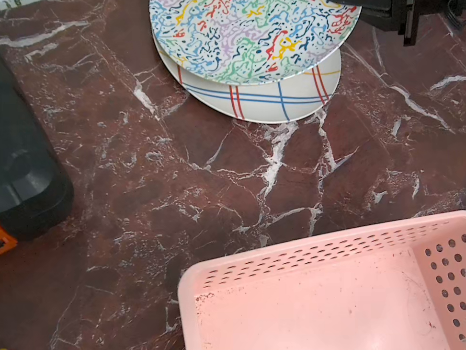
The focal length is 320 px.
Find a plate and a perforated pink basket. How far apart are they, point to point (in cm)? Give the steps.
Plate: at (246, 24), depth ≈ 38.1 cm
Perforated pink basket: at (326, 323), depth ≈ 32.9 cm
Difference across the image ≈ 32.7 cm
Depth difference = 38.1 - 32.9 = 5.2 cm
Distance = sqrt(difference across the image^2 + depth difference^2) = sqrt(32.7^2 + 5.2^2) = 33.1 cm
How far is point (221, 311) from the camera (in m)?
0.308
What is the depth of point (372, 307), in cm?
34.7
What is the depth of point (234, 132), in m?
0.381
